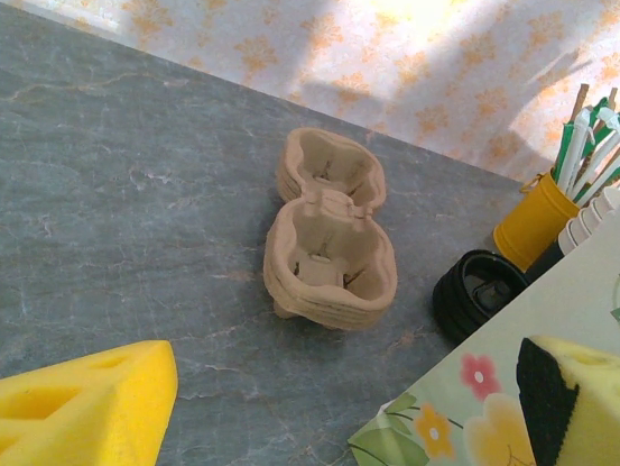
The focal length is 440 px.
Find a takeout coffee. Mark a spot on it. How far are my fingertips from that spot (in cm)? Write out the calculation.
Where the fingertips would meet: at (344, 361), depth ≈ 9.4 cm
Takeout coffee: at (478, 292), depth ≈ 42.8 cm
Forward = object depth - fingertip depth = 42.8 - 9.4 = 33.4 cm
Right of the fingertips ≈ 13.4 cm
Down from the fingertips ≈ 5.7 cm
Distance = √(forward² + right² + down²) = √(33.4² + 13.4² + 5.7²) = 36.4 cm
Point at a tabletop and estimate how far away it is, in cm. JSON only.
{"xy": [121, 185], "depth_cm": 39.6}
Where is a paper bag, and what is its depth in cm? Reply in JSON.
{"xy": [568, 297], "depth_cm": 18.1}
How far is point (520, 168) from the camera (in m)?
0.79
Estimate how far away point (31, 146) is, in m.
0.38
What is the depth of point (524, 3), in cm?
58.5
